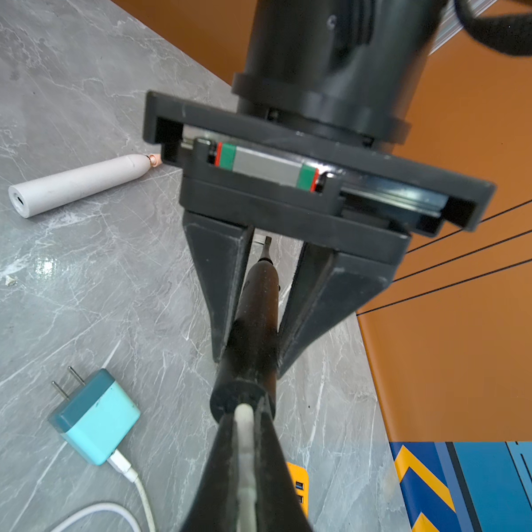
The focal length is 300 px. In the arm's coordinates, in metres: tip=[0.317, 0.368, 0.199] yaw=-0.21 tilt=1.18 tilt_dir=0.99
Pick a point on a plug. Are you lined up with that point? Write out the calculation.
Plug: at (242, 435)
Spot straight below the gripper: (89, 446)
Offset right in the image ≈ -0.010 m, ignoring height (the point only appears right of the landing spot because of the viewpoint)
Offset up in the image ≈ -0.002 m
Image right, in the arm's axes = (cos(yaw), sin(yaw)) = (cos(-0.21), sin(-0.21)) = (0.978, -0.208)
Image up, in the arm's axes = (-sin(yaw), cos(yaw)) = (0.208, 0.978)
Move = offset right * image right + offset up * image up = -0.010 * (0.978, -0.208) + (-0.002) * (0.208, 0.978) = (-0.010, 0.000) m
Target = tip + move = (0.317, 0.368) + (-0.010, 0.000) = (0.307, 0.368) m
Length of the move = sqrt((-0.010)^2 + 0.000^2) = 0.010 m
Lined up (within 0.02 m)? 0.010 < 0.02, so yes
